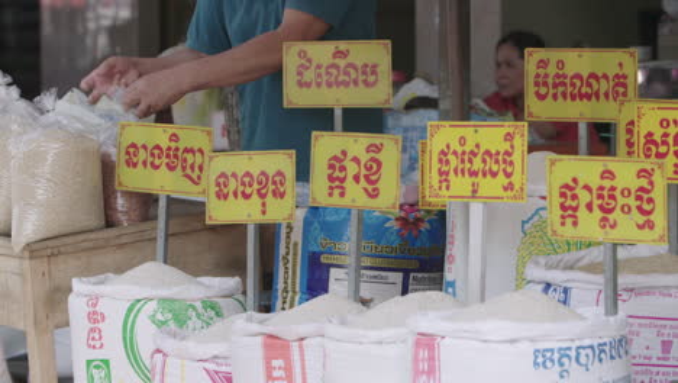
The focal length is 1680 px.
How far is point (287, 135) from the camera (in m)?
4.861
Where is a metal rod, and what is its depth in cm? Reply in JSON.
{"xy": [477, 253], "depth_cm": 370.4}
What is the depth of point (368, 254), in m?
4.278
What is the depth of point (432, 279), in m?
4.280
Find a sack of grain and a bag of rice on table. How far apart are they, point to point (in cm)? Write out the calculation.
Sack of grain: pixel (381, 250), depth ~ 426.3 cm
Bag of rice on table: pixel (55, 182), depth ~ 428.3 cm
Difference in the image plane ~ 84.6 cm
Depth difference = 428.3 - 426.3 = 2.0 cm
Distance = sqrt(difference in the image plane**2 + depth difference**2) = sqrt(84.6**2 + 2.0**2) = 84.6 cm
